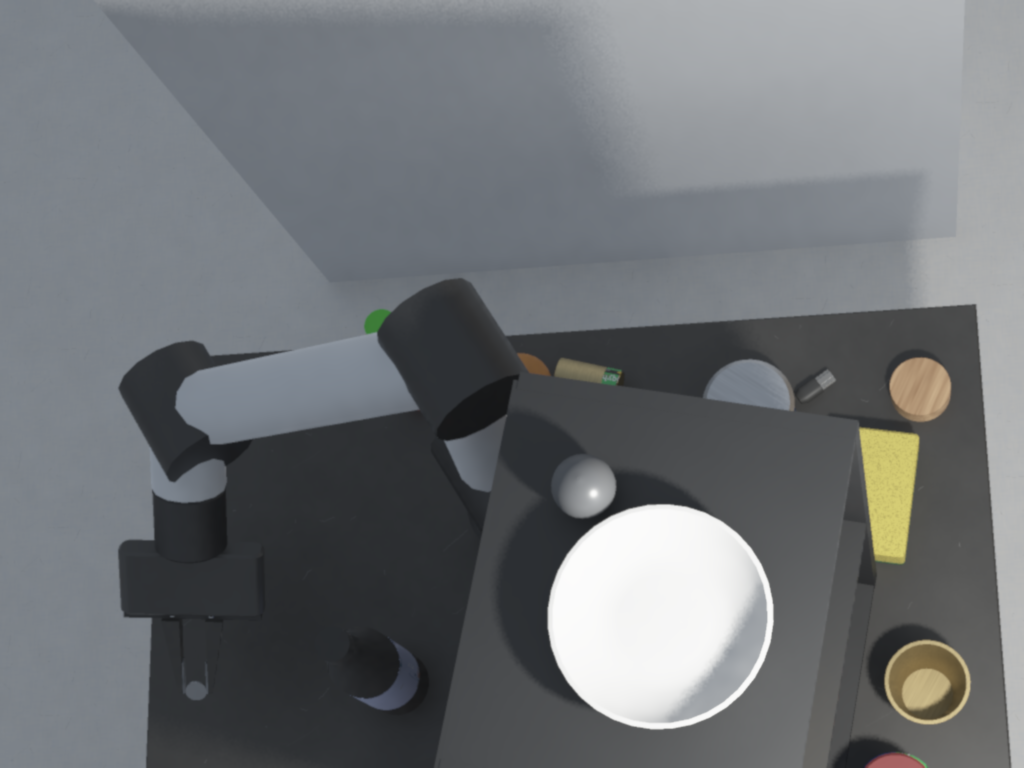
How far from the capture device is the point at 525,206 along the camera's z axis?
254.9 centimetres

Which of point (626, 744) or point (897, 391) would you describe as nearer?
point (626, 744)

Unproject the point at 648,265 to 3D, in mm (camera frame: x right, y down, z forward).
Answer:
(177, -153, 2733)

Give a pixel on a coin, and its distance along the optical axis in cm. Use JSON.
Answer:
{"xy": [196, 690], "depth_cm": 191.2}

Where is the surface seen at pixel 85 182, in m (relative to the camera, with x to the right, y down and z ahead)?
(-0.590, -0.279, 2.921)

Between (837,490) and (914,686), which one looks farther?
(914,686)

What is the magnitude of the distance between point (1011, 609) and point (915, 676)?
68.9 centimetres

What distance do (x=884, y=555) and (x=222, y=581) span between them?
23.12 inches

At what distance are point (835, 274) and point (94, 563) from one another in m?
1.03

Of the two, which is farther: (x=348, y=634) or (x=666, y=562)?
(x=348, y=634)

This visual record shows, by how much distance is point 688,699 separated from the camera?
1.36 m

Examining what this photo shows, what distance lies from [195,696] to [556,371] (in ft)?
1.47

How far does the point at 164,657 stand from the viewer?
202.1 cm

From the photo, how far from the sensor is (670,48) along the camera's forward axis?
213.0 centimetres

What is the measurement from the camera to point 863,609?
189.7 cm

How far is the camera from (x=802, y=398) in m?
1.96

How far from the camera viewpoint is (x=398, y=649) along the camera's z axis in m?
1.87

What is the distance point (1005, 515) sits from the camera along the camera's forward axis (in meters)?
2.56

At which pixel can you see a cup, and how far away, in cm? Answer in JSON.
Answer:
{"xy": [927, 682], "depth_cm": 187.8}
